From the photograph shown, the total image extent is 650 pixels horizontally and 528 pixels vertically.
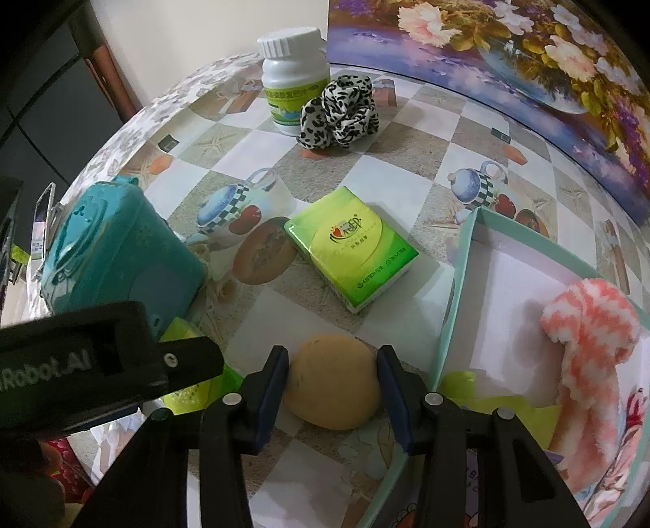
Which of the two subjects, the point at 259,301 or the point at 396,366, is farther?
the point at 259,301

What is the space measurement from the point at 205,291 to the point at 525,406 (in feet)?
0.684

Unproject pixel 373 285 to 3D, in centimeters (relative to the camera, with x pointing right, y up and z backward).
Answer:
(2.2, 0.0, -12.1)

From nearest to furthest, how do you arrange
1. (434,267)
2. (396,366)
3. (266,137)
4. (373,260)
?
(396,366)
(373,260)
(434,267)
(266,137)

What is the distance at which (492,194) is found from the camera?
16.1 cm

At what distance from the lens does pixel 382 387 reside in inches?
4.07

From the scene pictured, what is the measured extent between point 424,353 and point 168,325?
0.151m

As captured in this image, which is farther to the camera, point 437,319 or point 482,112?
point 482,112

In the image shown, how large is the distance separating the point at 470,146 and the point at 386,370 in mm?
219

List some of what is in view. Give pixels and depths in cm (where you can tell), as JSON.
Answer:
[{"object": "box", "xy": [455, 284]}, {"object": "tan sponge", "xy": [334, 380], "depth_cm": 11.0}]

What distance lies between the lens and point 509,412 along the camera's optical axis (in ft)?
0.202

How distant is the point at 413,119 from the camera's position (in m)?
0.203

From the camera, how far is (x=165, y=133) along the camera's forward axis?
0.677 ft

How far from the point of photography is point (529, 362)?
11.2cm

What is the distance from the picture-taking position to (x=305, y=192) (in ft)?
0.570

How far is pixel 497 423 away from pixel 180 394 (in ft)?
0.461

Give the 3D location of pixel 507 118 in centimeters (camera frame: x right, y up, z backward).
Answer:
(23.4, 22.1, -20.8)

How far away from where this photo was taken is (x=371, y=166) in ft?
0.589
